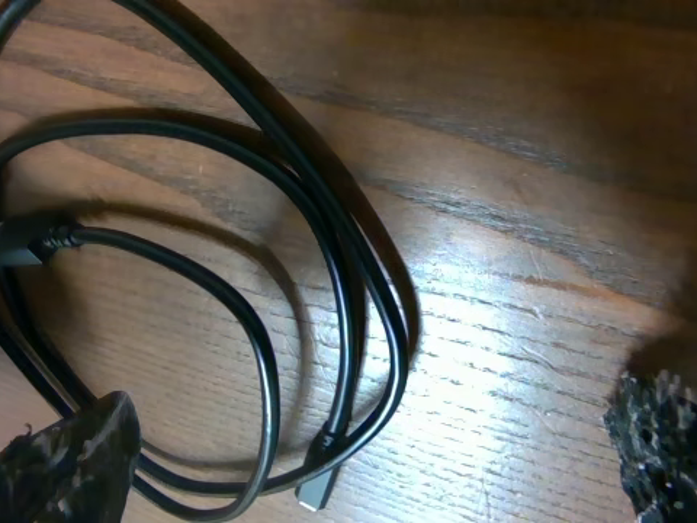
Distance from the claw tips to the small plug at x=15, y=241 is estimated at 10.5 cm.
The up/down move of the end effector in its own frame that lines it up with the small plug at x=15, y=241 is 2.4 cm up.
